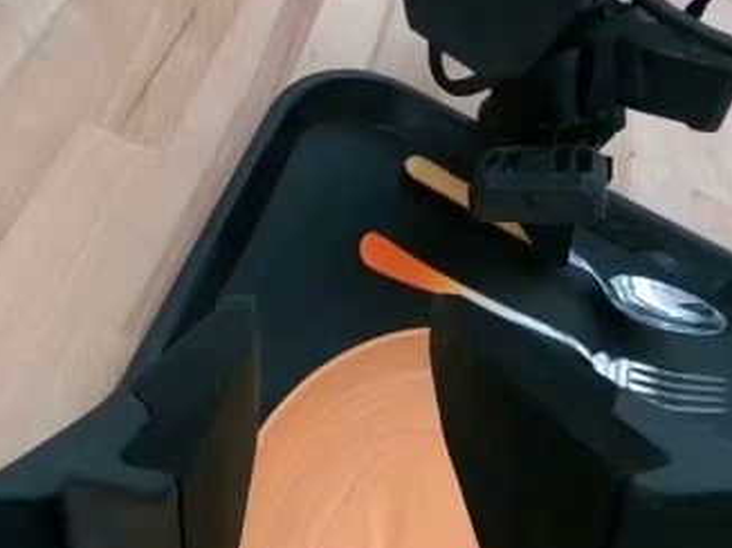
Query: Should the end effector go left or right so it's aligned with the spoon at (656, 304)?
Result: right
Query: Distance the end effector must still advance to draw level with the spoon at (656, 304)?
Result: approximately 26.6 cm
Query: Suppose you drive the end effector forward by 10 cm. Would you still come up short of the fork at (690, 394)? Return a boolean.
Result: true
Query: Along the gripper frame's vertical axis, how far is the fork from where the gripper points?
Result: down: 18.0 cm
Query: hmm, the fork... left of my hand or right?
Result: right
